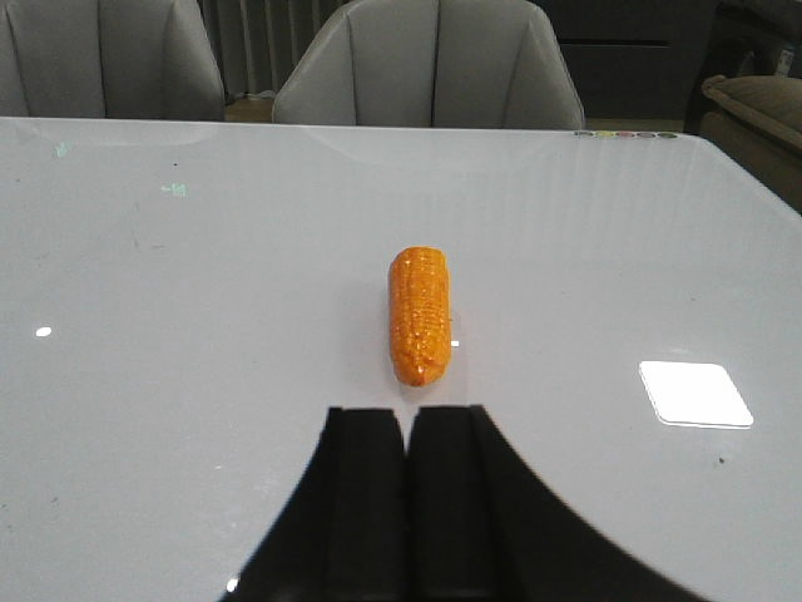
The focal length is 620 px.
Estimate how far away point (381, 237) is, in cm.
57.1
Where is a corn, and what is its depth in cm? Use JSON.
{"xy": [420, 314], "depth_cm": 38.9}
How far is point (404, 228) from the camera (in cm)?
58.7
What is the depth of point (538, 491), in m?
0.084
